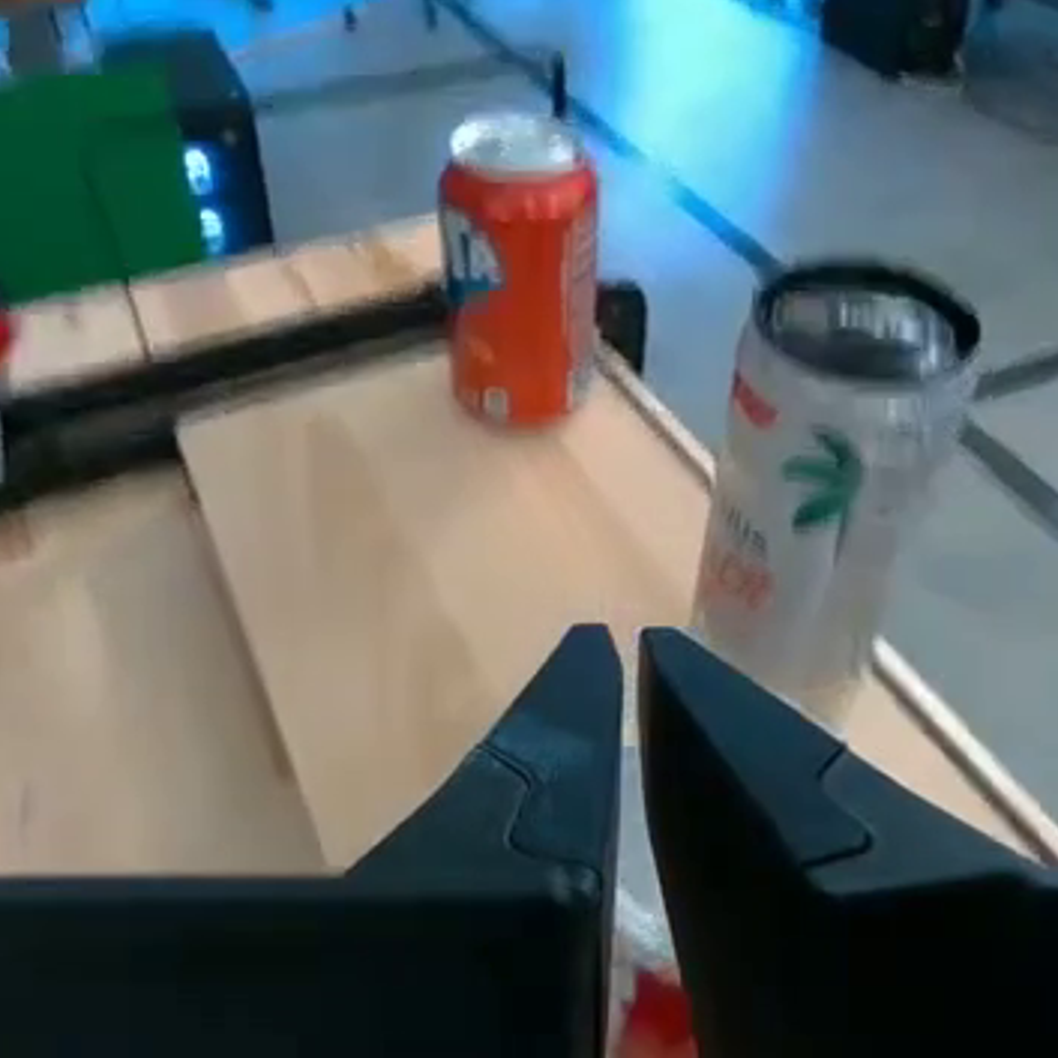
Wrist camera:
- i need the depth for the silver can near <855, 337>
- Approx. 23 centimetres.
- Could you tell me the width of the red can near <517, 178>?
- Approx. 6 centimetres.
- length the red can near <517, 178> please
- Approx. 13 centimetres.
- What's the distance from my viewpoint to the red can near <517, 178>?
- Approx. 37 centimetres.
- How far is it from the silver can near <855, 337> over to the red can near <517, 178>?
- Approx. 18 centimetres.
